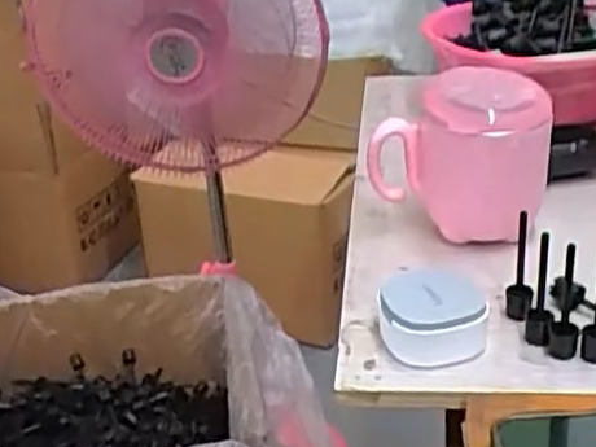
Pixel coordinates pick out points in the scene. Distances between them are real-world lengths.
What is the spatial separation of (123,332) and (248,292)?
0.159 metres

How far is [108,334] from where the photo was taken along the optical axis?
108.0cm

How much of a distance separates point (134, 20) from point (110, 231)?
964mm

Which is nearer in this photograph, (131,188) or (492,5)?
(492,5)

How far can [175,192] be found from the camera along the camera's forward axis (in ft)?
5.706

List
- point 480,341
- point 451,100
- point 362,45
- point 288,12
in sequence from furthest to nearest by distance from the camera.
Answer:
point 362,45 → point 288,12 → point 451,100 → point 480,341

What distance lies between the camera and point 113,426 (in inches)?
39.11

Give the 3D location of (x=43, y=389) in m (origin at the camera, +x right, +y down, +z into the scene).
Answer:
(-0.305, 0.198, 1.079)

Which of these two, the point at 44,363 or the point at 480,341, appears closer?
the point at 480,341

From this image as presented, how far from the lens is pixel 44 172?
6.120ft

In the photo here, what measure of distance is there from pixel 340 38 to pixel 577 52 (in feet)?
3.526

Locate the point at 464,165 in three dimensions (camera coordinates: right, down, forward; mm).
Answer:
(102, -36, 541)

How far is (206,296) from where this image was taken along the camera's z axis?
107.3cm

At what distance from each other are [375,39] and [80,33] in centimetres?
67.5

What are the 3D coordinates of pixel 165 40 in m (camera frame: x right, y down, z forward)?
(-0.148, -0.204, 0.988)

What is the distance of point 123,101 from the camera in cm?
112.9

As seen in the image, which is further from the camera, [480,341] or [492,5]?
[492,5]

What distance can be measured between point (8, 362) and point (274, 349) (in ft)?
1.054

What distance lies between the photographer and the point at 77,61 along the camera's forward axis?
1.176 m

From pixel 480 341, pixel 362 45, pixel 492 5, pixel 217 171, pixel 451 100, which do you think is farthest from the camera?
pixel 362 45

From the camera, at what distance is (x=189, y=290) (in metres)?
1.076

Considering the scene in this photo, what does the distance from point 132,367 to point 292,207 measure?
593 mm

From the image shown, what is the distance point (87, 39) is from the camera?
1129 millimetres
